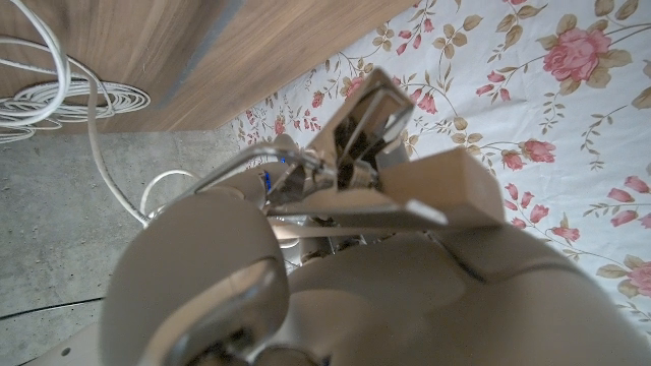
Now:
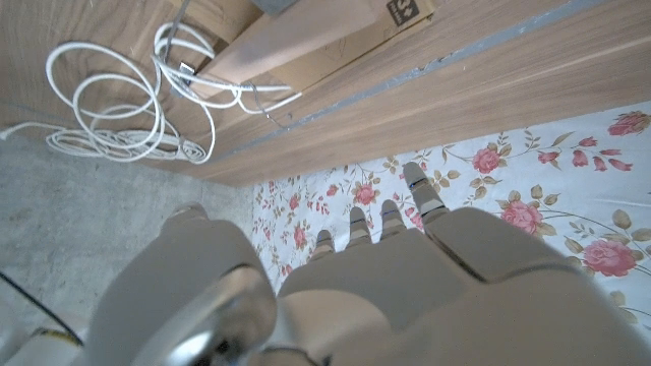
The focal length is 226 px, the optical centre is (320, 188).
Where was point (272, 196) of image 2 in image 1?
[254, 128]
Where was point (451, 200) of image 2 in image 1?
[470, 63]
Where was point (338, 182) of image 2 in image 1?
[322, 86]
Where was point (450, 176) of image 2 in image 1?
[467, 27]
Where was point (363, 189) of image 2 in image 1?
[354, 85]
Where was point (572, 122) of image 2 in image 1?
out of view
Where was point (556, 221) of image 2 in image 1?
[635, 40]
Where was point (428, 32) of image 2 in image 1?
out of view
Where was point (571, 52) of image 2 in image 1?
out of view
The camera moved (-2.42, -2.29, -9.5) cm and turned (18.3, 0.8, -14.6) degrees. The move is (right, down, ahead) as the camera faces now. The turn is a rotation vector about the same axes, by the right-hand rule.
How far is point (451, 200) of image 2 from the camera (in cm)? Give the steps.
In image 1: (470, 63)
Lens distortion: small, but non-square pixels can throw off triangulation
Depth: about 50.0 cm
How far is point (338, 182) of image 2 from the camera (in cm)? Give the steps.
In image 1: (322, 86)
Lens distortion: small, but non-square pixels can throw off triangulation
Depth: about 72.0 cm
